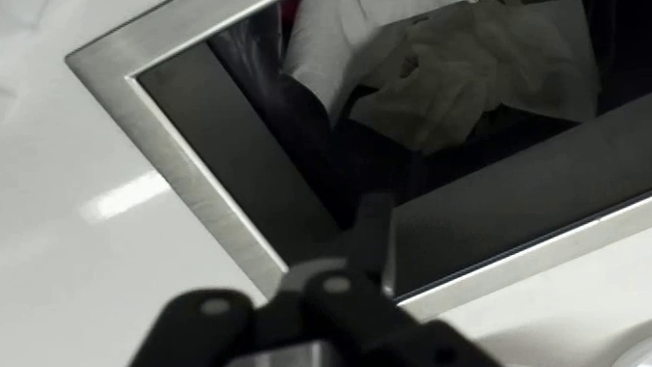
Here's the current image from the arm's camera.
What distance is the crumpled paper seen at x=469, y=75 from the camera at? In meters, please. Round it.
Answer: 0.50 m
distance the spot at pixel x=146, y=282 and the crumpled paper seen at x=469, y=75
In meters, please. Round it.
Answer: 0.27 m
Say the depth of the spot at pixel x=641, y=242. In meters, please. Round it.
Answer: 0.33 m
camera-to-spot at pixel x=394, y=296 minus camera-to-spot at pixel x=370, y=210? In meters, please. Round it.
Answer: 0.19 m
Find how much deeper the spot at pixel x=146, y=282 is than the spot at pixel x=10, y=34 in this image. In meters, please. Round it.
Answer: 0.09 m
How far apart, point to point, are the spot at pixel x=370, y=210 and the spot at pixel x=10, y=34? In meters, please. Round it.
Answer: 0.17 m
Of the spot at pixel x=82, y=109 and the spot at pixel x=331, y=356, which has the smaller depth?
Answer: the spot at pixel x=331, y=356
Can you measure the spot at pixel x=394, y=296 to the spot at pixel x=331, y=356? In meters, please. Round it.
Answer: 0.23 m
